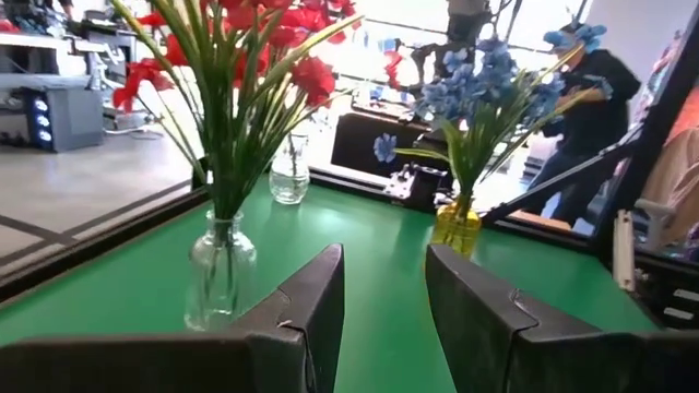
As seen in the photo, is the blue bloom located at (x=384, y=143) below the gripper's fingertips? no
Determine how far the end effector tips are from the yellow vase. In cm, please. 40.8
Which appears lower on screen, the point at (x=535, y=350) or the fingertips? the point at (x=535, y=350)
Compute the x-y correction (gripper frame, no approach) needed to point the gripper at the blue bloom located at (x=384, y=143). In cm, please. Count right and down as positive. (3.0, 3.3)
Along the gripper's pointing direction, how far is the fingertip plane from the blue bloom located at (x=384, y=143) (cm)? 36.2
